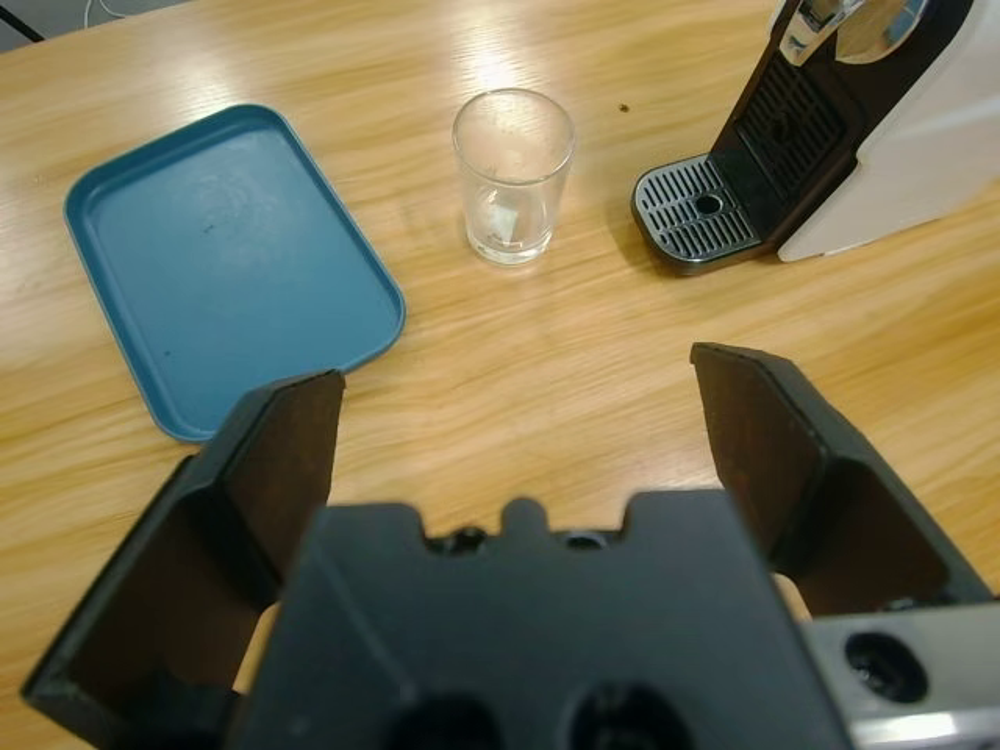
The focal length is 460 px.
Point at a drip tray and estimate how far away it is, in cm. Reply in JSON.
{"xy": [689, 214], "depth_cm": 33.0}
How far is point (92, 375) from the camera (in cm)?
29.9
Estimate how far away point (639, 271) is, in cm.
34.5
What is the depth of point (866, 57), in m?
0.212
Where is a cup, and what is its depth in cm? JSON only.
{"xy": [511, 133], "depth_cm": 30.6}
